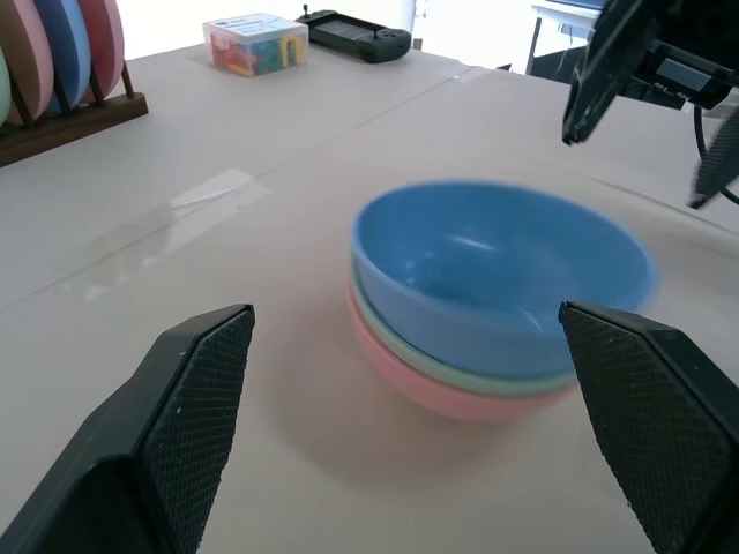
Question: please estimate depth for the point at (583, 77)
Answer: 16.9 cm

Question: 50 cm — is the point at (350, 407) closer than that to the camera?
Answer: yes

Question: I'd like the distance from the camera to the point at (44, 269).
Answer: 31.5 cm

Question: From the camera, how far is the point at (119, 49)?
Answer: 46.4 cm

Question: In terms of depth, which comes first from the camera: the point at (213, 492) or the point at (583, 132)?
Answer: the point at (213, 492)

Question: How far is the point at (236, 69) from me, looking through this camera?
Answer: 65.0 cm

